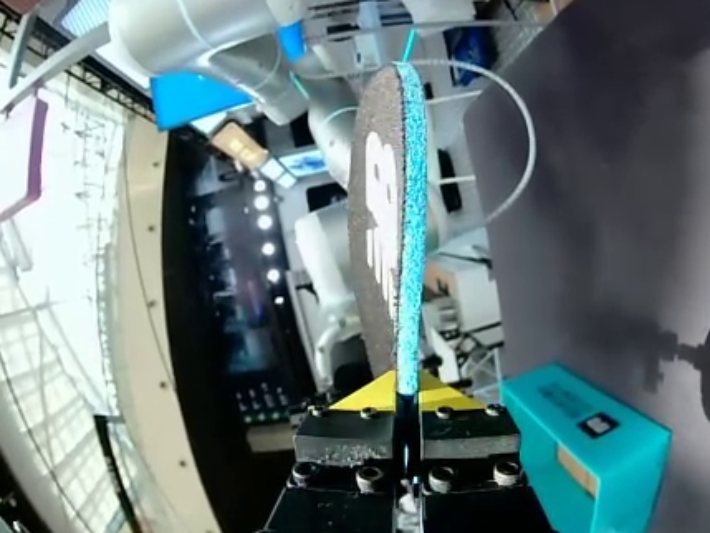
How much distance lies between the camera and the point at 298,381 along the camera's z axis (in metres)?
5.927

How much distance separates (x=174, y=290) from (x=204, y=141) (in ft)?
8.396

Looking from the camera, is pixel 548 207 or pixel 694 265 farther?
pixel 548 207

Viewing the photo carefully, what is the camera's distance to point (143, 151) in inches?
191.69

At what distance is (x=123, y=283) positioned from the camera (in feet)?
14.629

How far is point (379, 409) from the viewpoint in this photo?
0.091 meters

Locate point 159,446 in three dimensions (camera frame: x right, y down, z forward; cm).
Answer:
(-304.9, 272.0, 420.2)

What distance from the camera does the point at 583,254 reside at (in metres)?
0.496

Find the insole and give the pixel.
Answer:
(388,216)

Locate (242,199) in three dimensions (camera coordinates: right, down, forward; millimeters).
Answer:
(-2012, -1136, 5897)

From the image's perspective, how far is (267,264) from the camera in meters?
5.956

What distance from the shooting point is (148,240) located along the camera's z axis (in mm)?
4822

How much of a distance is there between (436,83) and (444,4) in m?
1.595

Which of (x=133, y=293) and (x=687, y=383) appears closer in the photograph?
(x=687, y=383)

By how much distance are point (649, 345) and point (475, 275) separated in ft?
6.822

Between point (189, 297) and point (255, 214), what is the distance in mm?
1844

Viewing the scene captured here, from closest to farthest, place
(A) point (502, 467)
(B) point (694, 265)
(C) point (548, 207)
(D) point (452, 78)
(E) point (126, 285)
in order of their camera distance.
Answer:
(A) point (502, 467) < (B) point (694, 265) < (C) point (548, 207) < (D) point (452, 78) < (E) point (126, 285)

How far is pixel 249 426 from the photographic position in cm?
569.3
